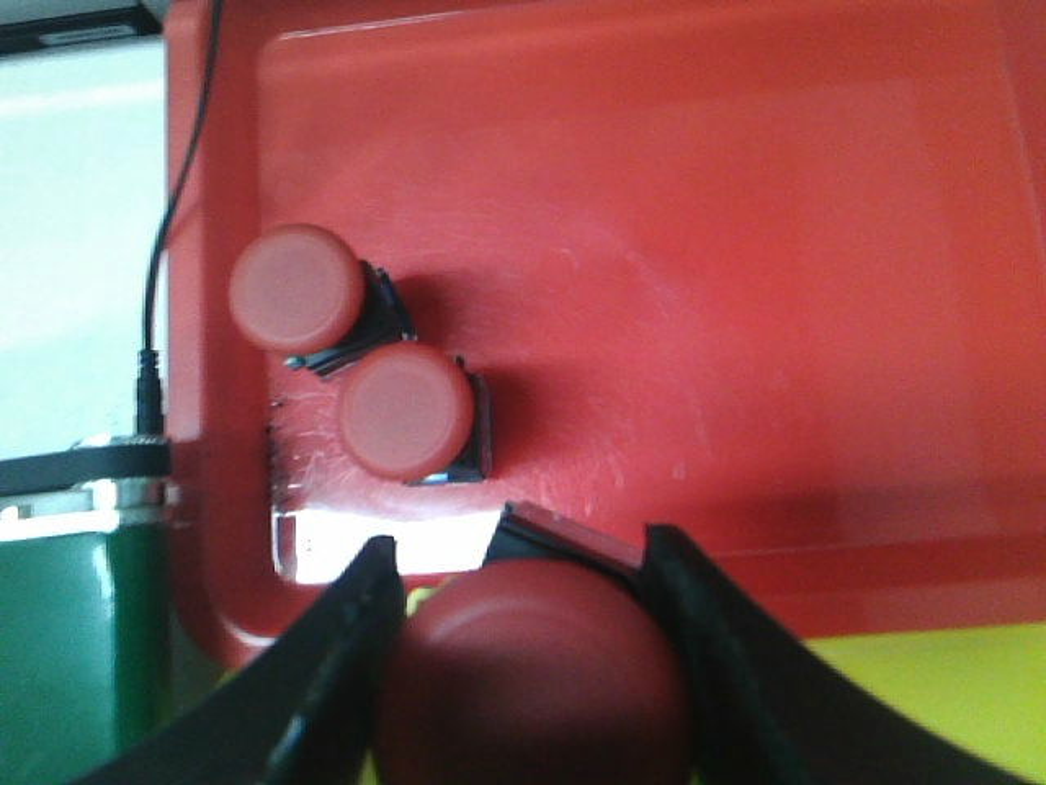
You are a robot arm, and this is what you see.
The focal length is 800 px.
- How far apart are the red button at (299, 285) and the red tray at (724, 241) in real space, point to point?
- Approximately 15.6 centimeters
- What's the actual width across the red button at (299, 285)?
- Approximately 3.8 centimeters
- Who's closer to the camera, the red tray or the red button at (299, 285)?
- The red button
